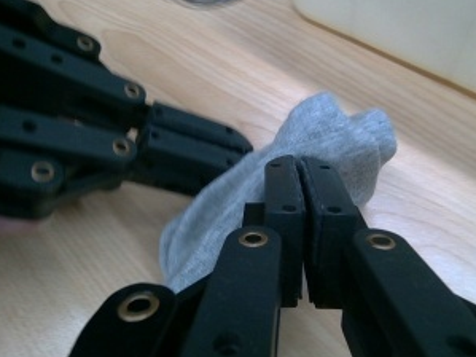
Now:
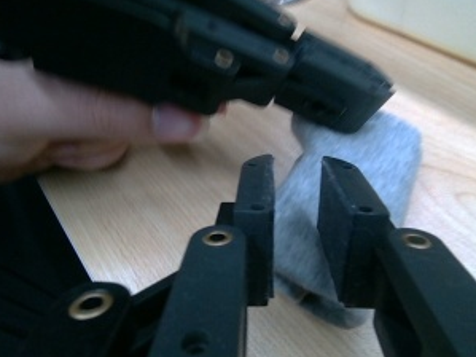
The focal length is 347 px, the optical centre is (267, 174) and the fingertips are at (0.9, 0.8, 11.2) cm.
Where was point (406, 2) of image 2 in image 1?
[356, 5]
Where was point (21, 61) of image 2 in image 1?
out of view
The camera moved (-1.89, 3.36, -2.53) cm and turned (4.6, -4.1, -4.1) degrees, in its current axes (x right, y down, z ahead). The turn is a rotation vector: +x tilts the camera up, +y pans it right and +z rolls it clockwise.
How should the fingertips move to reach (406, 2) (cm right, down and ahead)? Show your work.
In image 1: (356, 5)
Lens distortion: small
Without the rotation = (356, 5) rotated by (-4.6, 4.1, 4.1) degrees = (390, 42)
Parallax in y = 42 - 2 = 40 px
Pixels from centre = 42 - 174 = -132 px
Depth = (focal length · move down - pixels from centre · move ahead) / parallax = (347 · 3.36 - (-132) · (-2.53)) / 40 = (1165.92 - 333.96) / 40 = 831.96 / 40 = 20.8 cm
Right of the camera ≈ 8.5 cm
Down from the camera ≈ -10.4 cm
From the fingertips = (right, down, depth) - fingertips = (8.5, -10.4, 20.8) - (0.9, 0.8, 11.2) = (7.6, -11.2, 9.6) cm
Would closing now pinch that exact spot? no
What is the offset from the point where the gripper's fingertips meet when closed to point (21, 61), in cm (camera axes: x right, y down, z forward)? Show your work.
In image 1: out of view, so can't triangulate
Depth ≈ 9.9 cm
Right of the camera = (x - centre x) · depth / focal length = (21 - 267) · 9.9 / 347 = -7.0 cm
Down from the camera = (y - centre y) · depth / focal length = (61 - 174) · 9.9 / 347 = -3.2 cm
From the fingertips = (right, down, depth) - fingertips = (-7.0, -3.2, 9.9) - (0.9, 0.8, 11.2) = (-7.9, -4.0, -1.3) cm
Would closing now pinch that exact spot? no
